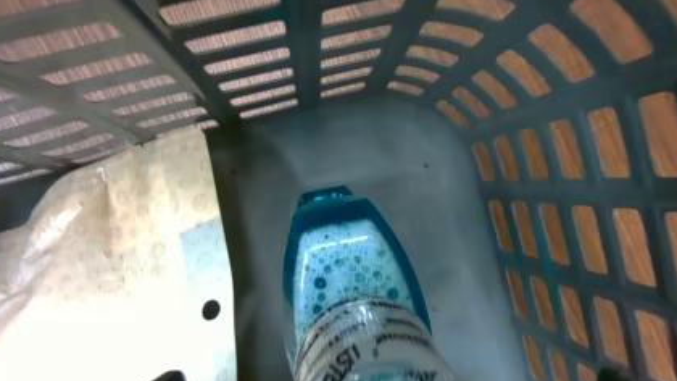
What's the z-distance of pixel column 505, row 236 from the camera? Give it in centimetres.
The camera is separated from pixel column 505, row 236 by 24.3 centimeters.
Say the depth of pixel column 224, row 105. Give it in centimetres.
The camera sees pixel column 224, row 105 at a depth of 21.5 centimeters.
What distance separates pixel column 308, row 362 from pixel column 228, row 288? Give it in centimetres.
The Euclidean distance from pixel column 308, row 362 to pixel column 228, row 288 measures 9.7 centimeters.
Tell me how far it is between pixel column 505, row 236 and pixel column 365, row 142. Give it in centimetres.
The vector from pixel column 505, row 236 to pixel column 365, row 142 has a length of 8.3 centimeters.
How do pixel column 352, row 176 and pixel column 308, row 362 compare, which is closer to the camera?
When pixel column 352, row 176 and pixel column 308, row 362 are compared by distance to the camera, the closer is pixel column 308, row 362.
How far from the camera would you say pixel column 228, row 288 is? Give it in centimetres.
Relative to the camera, pixel column 228, row 288 sits at a depth of 20.0 centimeters.
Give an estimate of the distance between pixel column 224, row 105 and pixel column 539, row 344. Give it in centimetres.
The distance from pixel column 224, row 105 to pixel column 539, row 344 is 17.7 centimeters.
